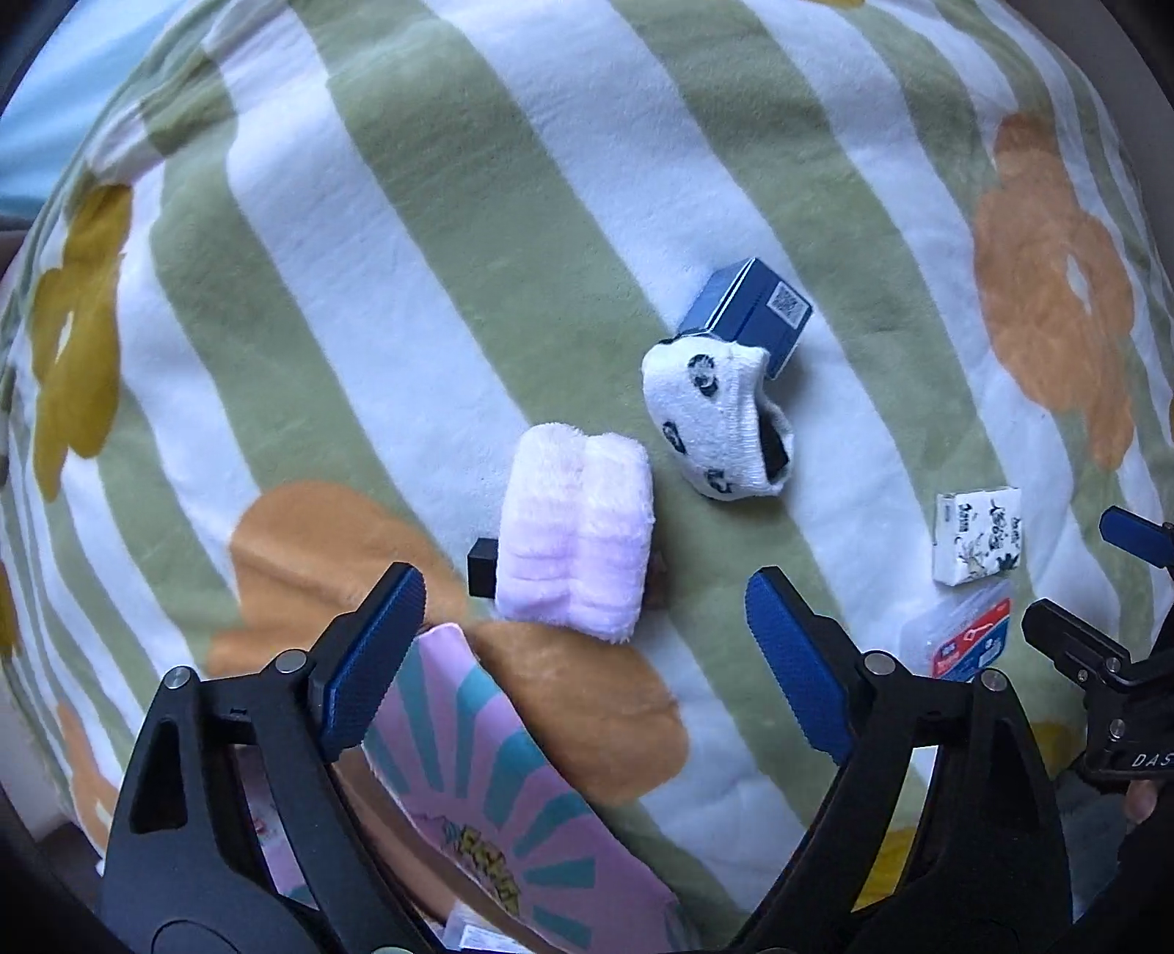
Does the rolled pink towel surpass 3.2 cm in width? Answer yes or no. Yes
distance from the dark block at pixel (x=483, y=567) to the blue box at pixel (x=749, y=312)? Around 14.0 cm
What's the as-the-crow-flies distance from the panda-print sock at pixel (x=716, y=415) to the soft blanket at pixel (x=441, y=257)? Around 13.0 cm
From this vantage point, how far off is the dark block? Around 17.4 cm
